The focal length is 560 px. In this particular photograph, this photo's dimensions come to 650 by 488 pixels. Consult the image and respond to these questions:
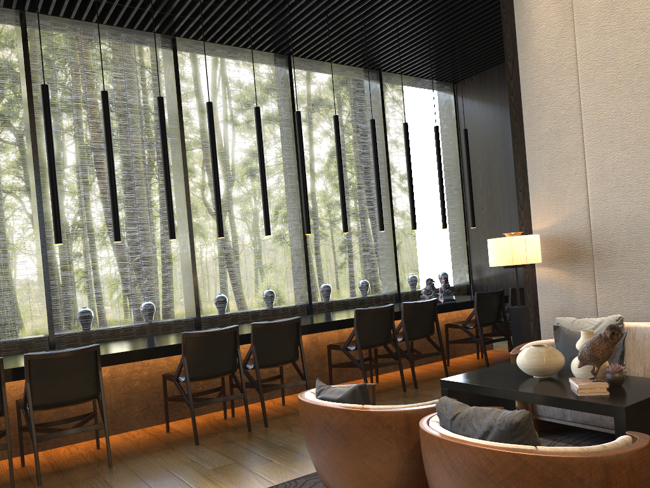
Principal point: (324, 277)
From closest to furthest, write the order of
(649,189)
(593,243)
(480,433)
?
(480,433)
(649,189)
(593,243)

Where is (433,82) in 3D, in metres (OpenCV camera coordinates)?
(1.67, -2.98, 8.60)

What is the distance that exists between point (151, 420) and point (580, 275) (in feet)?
11.9

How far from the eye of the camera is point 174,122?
248 inches

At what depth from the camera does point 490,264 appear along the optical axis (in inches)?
166

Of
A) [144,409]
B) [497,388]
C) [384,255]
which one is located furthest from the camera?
[384,255]

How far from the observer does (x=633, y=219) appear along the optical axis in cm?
376

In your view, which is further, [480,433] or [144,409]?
[144,409]

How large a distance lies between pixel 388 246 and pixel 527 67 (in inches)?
156

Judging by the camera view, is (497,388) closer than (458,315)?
Yes

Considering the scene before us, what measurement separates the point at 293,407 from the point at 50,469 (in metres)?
1.99

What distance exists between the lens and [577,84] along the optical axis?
4.01m

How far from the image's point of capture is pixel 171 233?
16.2ft

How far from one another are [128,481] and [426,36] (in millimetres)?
5928

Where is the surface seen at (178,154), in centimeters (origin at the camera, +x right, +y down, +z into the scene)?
(-164, -137, 631)

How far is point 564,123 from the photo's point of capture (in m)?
4.11

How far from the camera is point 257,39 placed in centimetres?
652

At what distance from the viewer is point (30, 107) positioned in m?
5.43

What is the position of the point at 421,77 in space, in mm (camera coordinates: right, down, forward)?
(1441, -2975, 8362)

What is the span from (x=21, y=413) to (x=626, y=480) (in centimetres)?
410

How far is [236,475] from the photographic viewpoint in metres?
3.40

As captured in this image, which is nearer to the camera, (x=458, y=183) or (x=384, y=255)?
(x=384, y=255)

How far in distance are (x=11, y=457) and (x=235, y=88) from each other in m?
4.78
